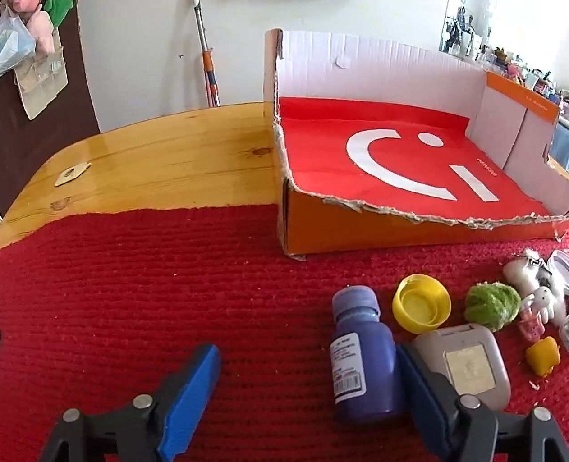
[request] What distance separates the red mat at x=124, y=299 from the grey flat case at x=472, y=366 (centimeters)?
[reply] 18.5 centimetres.
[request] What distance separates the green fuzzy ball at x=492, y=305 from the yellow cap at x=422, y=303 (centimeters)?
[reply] 4.0 centimetres.
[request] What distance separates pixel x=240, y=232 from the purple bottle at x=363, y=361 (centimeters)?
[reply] 11.1 centimetres.
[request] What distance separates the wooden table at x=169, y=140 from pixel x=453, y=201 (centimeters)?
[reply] 30.4 centimetres.
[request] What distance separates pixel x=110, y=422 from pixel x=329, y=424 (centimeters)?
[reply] 8.5 centimetres.
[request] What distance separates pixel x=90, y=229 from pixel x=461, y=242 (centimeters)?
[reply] 27.7 centimetres.
